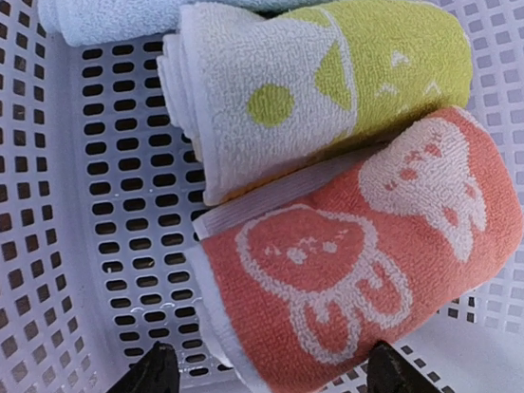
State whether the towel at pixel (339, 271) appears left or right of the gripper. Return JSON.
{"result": "right"}

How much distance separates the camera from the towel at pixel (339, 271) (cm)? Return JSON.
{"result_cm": 9.8}

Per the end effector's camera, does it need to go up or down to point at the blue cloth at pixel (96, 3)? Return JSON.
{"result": "up"}

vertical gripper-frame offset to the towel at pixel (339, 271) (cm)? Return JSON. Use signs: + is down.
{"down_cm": -2.4}

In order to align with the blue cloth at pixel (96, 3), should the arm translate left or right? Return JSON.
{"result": "left"}

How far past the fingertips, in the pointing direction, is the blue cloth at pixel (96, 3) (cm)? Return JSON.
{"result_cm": 5.1}

